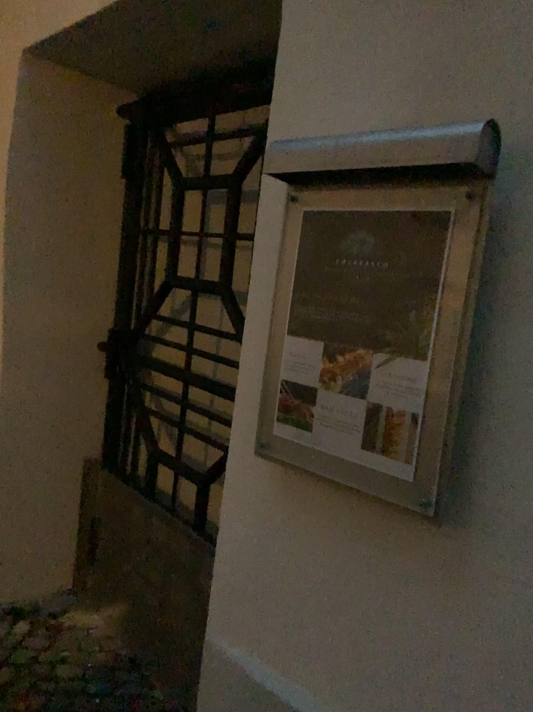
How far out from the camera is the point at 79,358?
8.28 ft

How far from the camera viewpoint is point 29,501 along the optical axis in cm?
250

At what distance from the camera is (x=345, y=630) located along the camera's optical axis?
111 centimetres

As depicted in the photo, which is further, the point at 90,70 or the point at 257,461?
the point at 90,70

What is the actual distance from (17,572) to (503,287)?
2.30m

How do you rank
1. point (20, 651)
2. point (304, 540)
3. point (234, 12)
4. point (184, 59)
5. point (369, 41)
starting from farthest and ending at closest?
point (20, 651), point (184, 59), point (234, 12), point (304, 540), point (369, 41)

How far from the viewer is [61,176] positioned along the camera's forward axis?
2.36 meters

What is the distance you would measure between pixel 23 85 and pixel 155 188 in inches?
23.0

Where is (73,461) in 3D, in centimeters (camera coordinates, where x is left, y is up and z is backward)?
(80, -43, -258)

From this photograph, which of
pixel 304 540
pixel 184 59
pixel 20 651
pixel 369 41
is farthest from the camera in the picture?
pixel 20 651

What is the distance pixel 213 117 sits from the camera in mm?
2150

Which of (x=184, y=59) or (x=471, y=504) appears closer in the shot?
(x=471, y=504)

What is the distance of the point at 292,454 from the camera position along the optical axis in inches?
44.6

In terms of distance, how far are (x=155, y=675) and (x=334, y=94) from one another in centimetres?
189

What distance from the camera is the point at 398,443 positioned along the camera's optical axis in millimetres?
980

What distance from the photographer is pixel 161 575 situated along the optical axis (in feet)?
6.94

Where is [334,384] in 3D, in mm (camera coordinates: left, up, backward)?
(-115, -49, -1065)

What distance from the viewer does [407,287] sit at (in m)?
0.97

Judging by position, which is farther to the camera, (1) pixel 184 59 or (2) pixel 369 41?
(1) pixel 184 59

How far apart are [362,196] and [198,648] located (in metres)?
1.53

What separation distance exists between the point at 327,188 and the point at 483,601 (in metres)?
0.71

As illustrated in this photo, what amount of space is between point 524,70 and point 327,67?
37cm

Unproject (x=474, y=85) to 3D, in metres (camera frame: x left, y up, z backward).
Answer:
(-0.32, 0.41, -0.94)
